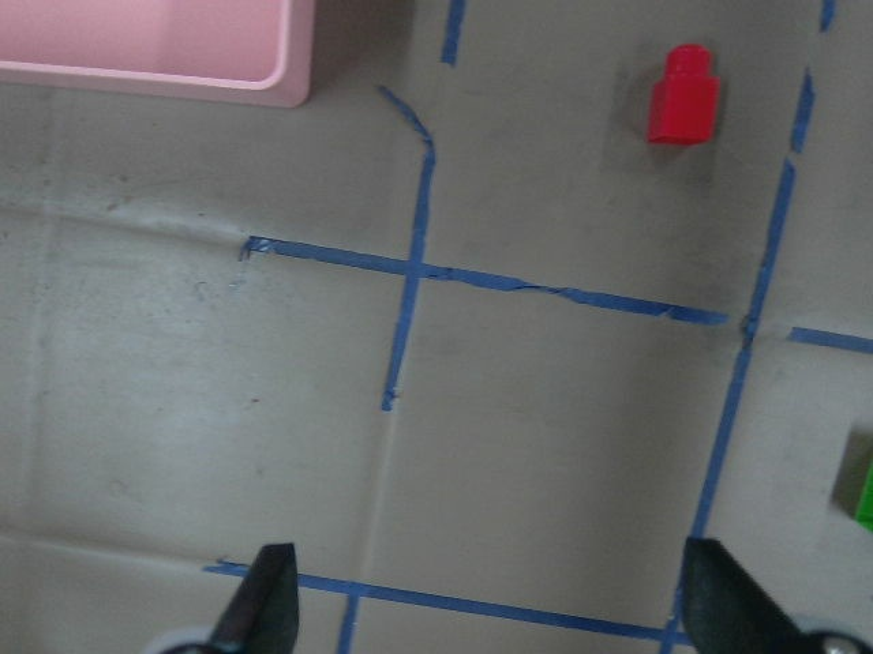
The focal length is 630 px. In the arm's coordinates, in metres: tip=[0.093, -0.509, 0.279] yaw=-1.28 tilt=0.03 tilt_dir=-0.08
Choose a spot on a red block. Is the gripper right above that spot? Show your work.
Red block: at (686, 94)
Where the gripper would land: (454, 373)
Error right in the image ≈ 0.145 m
Error up in the image ≈ 0.176 m
Image right, in the arm's axes = (cos(yaw), sin(yaw)) = (cos(-1.28), sin(-1.28)) = (0.287, -0.958)
Image up, in the arm's axes = (-sin(yaw), cos(yaw)) = (0.958, 0.287)
Move = error right × image right + error up × image up = 0.145 × (0.287, -0.958) + 0.176 × (0.958, 0.287) = (0.210, -0.088) m
Target = tip + move = (0.093, -0.509) + (0.210, -0.088) = (0.303, -0.597) m
Distance to move = √(0.210² + (-0.088)²) = 0.228 m
Lined up (within 0.02 m)? 0.228 ≥ 0.02, so no
